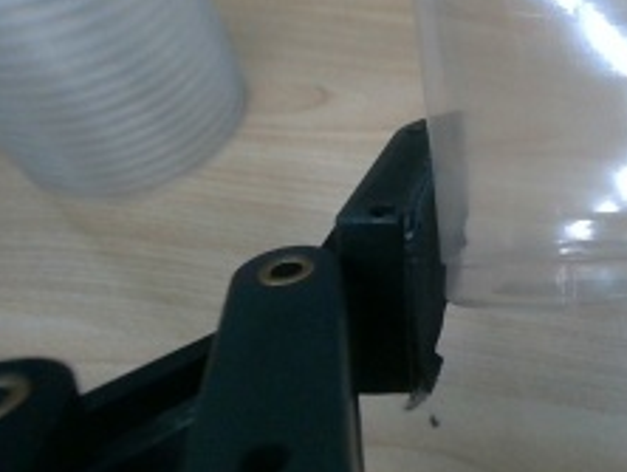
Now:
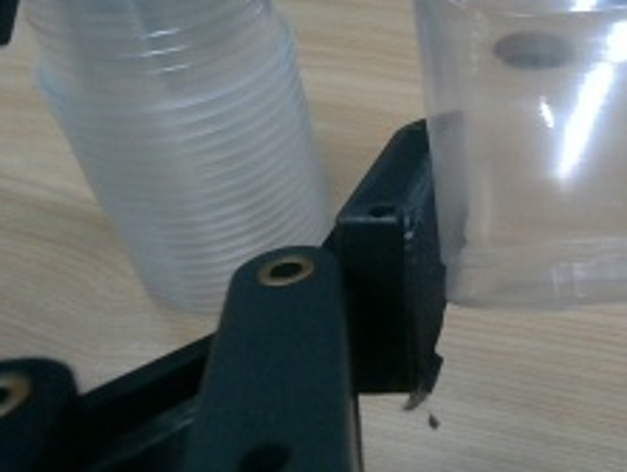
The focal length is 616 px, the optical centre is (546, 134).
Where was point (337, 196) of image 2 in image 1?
[251, 56]
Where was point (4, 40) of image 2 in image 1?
out of view
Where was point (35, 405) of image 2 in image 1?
on the gripper
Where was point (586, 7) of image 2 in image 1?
moved
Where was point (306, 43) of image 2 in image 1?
out of view
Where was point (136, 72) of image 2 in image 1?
out of view
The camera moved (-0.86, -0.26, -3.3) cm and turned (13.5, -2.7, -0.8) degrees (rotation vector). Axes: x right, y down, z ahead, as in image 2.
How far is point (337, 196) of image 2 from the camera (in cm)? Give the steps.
In image 1: (251, 56)
Lens distortion: small
Corrected for the turn = (251, 56) rotated by (-13.5, 2.7, 0.8) degrees = (287, 198)
Shift in x = 287 - 337 = -50 px
Pixels from centre = 287 - 546 = -259 px
Depth = (focal length * move right - pixels from centre * move ahead) / shift = (616 * (-0.86) - (-259) * (-3.3)) / (-50) = (-529.76 - 854.7) / (-50) = -1384.46 / (-50) = 27.7 cm
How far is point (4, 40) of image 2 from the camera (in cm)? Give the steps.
In image 1: out of view, so can't triangulate
Estimated depth ~ 12.2 cm
